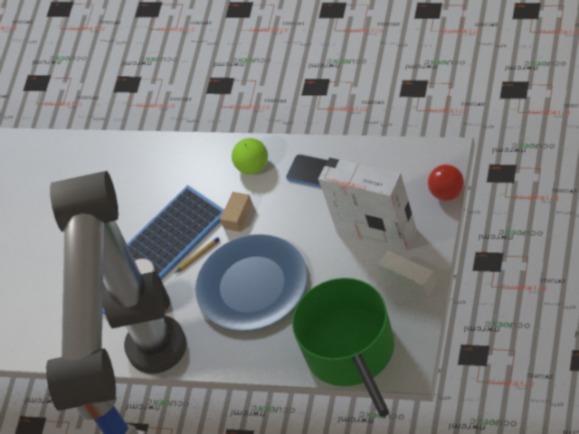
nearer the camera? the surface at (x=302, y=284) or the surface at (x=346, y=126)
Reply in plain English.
That would be the surface at (x=302, y=284).
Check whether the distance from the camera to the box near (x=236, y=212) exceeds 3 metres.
yes
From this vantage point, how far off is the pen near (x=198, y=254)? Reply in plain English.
Depth: 4.55 metres.
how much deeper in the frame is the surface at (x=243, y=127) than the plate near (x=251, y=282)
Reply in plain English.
1.13 metres behind.
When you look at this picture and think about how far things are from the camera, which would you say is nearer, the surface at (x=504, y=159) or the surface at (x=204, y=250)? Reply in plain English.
The surface at (x=204, y=250) is closest.
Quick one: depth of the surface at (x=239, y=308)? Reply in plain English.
4.45 metres from the camera.
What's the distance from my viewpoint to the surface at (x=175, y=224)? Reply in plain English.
Looks like 4.60 metres.
